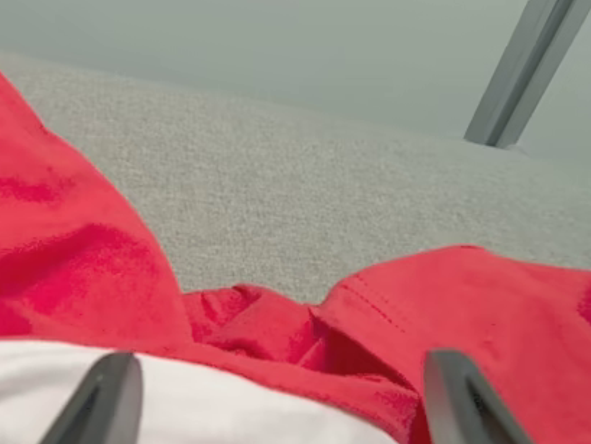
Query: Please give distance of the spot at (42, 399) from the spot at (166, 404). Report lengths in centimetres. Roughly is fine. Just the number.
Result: 2
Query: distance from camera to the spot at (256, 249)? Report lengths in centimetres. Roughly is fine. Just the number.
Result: 26
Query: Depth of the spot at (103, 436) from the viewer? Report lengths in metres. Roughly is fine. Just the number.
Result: 0.08
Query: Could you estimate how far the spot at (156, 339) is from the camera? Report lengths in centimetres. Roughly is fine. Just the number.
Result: 15
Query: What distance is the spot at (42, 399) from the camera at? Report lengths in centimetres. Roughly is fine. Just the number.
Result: 10
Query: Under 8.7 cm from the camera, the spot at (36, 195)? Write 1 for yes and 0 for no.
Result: 0
